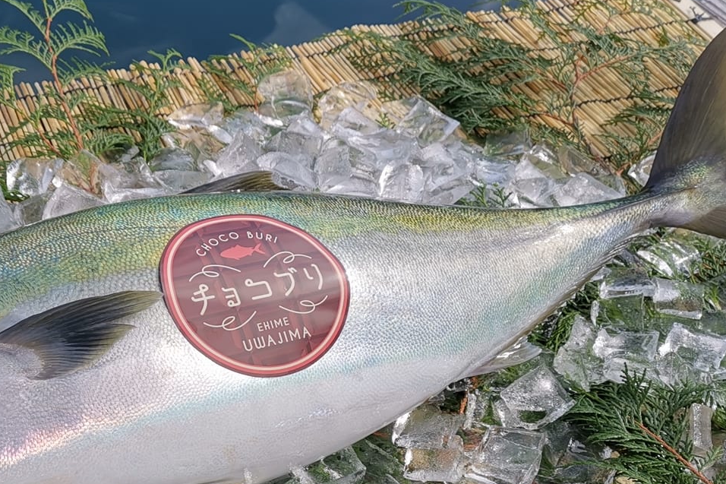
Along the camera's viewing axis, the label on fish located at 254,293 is 50.5 cm out.
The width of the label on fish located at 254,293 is 9.7 cm.
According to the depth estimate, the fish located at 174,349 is 49.1 cm from the camera.
